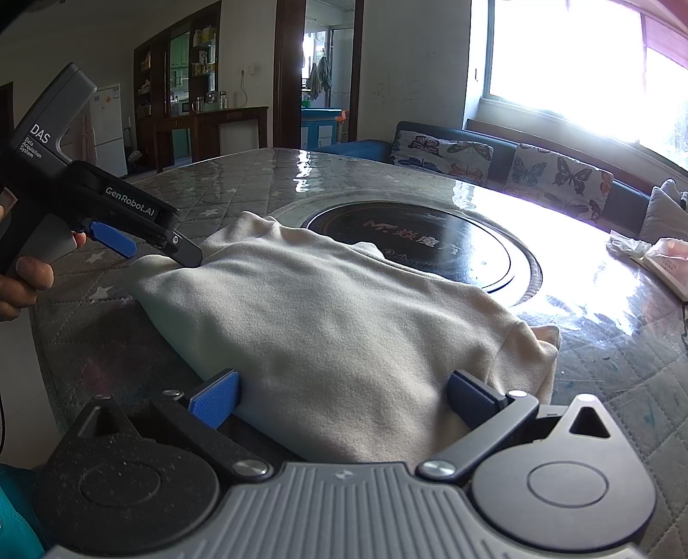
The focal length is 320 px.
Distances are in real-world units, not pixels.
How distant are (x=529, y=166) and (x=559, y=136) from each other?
2.796 feet

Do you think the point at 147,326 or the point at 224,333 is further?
the point at 147,326

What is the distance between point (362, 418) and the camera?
12.6 centimetres

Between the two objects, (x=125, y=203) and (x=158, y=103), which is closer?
(x=125, y=203)

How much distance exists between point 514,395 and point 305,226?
0.30 meters

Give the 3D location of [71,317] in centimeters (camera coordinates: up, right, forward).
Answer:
(-1.6, -22.6, 19.2)

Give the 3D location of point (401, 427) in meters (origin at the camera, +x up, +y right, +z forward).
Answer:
(-0.053, 0.023, 0.123)

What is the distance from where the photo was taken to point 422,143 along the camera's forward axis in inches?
68.12

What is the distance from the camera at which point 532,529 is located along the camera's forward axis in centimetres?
3.5

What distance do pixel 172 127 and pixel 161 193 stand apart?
2515 millimetres

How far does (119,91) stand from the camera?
9.592ft

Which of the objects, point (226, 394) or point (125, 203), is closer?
point (226, 394)

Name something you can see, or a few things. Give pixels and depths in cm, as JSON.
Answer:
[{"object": "garment", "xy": [327, 318], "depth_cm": 17.5}]

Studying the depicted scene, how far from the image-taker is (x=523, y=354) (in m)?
0.16

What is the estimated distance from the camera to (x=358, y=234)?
1.128 ft

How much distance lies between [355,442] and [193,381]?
3.95 inches

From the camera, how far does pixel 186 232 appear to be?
32.5cm

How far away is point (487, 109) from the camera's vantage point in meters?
2.02
